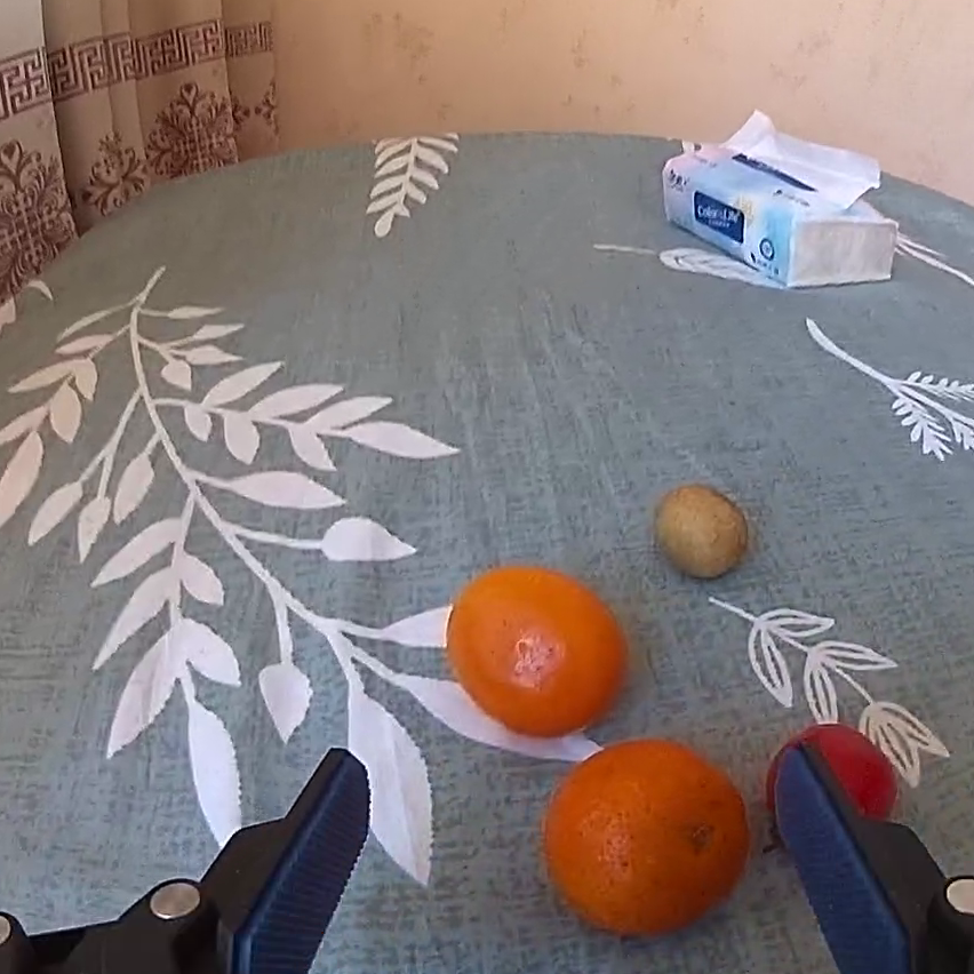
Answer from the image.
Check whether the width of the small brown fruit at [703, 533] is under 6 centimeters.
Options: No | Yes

Yes

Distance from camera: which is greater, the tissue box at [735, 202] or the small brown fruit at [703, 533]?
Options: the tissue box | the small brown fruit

the tissue box

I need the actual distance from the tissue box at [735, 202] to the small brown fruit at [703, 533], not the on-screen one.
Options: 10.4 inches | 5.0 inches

10.4 inches

